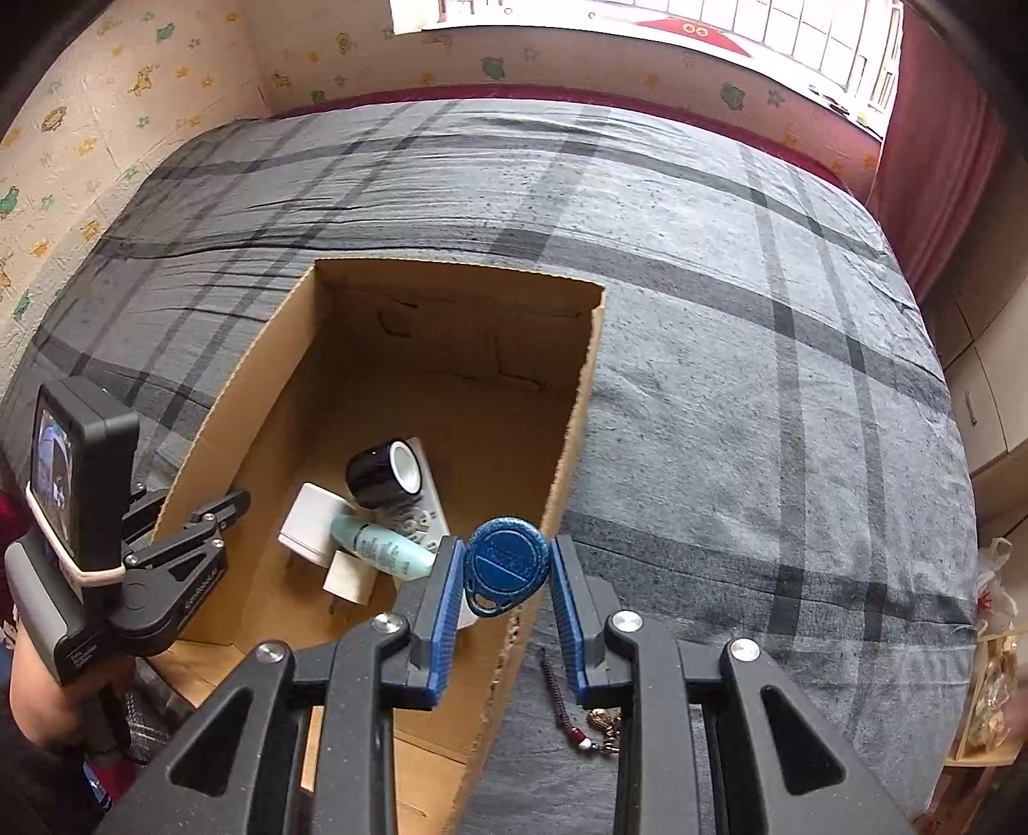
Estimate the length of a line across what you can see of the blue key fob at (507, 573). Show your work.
Physical size ≈ 3.0 cm
Edges: (507, 516), (507, 611)
Apparent size = 611 − 516 = 95 px
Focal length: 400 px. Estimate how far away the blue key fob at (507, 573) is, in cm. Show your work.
Depth = focal length × physical size / apparent size = 400 × 3.0 / 95 = 12.6 cm
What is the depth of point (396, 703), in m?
0.063
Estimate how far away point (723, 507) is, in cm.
27.0
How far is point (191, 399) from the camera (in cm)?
33.8
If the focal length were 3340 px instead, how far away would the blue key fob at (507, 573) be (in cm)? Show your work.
Depth = focal length × physical size / apparent size = 3340 × 3.0 / 95 = 105.5 cm
